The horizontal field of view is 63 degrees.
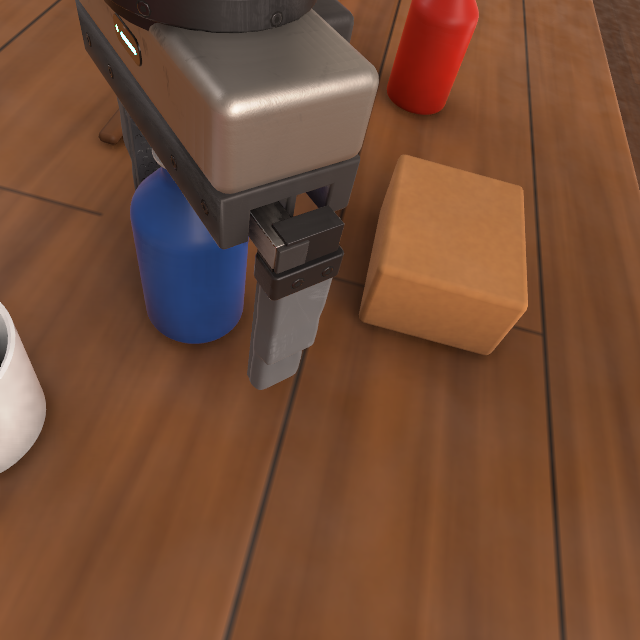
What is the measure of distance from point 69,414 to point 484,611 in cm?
20.6

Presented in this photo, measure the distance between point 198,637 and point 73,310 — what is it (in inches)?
6.69

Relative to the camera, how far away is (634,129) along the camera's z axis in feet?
6.896

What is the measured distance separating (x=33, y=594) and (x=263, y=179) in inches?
7.25

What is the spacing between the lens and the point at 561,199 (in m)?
0.404

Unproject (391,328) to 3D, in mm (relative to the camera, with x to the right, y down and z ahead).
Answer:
(41, 5, 300)

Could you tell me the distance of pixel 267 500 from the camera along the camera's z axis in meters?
0.238

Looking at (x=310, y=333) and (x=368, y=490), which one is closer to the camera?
(x=310, y=333)

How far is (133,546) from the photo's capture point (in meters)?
0.218

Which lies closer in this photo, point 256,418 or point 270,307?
point 270,307

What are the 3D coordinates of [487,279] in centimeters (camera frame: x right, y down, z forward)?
(8.7, -2.1, 27.1)

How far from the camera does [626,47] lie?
8.336 feet

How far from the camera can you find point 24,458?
0.758 feet

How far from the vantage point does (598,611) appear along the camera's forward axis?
234 millimetres

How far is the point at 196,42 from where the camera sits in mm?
126

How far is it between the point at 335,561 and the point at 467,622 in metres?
0.061

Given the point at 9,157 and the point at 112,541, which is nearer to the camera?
the point at 112,541

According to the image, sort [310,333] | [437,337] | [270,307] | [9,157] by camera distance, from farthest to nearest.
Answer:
[9,157] → [437,337] → [310,333] → [270,307]

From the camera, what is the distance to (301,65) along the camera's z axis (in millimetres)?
128

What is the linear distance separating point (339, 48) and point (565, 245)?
0.293m

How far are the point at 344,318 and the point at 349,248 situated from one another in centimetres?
5.6

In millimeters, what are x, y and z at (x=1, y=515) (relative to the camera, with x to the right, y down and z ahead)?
(-132, 81, 217)

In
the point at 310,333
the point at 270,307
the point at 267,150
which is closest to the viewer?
the point at 267,150
